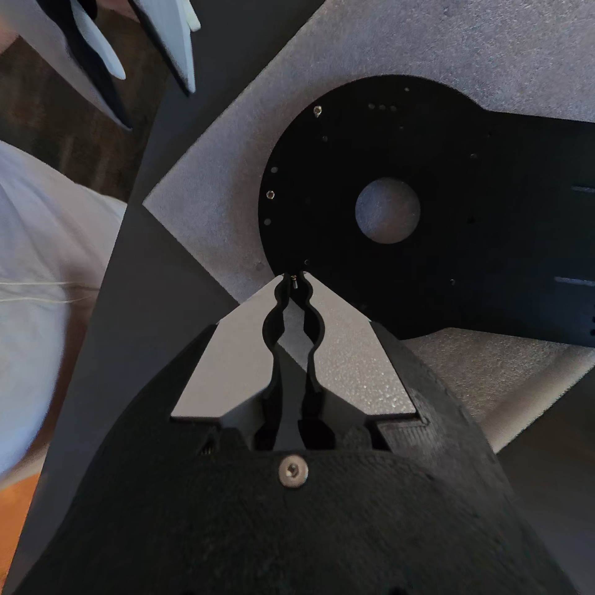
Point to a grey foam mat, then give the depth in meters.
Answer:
(418,48), 0.155 meters

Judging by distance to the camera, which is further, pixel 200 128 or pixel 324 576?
pixel 200 128

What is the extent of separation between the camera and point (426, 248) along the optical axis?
0.506ft

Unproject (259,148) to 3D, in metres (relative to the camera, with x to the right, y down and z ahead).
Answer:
(-0.025, -0.098, 0.165)

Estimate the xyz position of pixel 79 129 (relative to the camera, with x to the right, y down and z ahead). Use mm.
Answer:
(-1100, -849, 1261)

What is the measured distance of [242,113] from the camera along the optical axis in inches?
6.48

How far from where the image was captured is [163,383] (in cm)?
7.3

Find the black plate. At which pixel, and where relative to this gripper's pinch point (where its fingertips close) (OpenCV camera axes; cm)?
(467, 193), offset (10.5, -5.0, -0.1)

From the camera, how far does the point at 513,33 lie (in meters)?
0.151

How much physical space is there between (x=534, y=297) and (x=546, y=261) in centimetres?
2.3

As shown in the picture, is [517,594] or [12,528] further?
[12,528]

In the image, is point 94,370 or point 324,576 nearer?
point 324,576

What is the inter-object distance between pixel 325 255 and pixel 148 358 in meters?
0.143

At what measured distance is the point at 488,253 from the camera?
0.153m

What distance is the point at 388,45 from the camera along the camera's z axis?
157 millimetres

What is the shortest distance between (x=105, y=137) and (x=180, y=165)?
157.0 centimetres

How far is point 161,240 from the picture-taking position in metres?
0.174

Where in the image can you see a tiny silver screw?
(294, 284)

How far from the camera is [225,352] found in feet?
0.273

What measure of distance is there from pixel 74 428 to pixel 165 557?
0.680ft
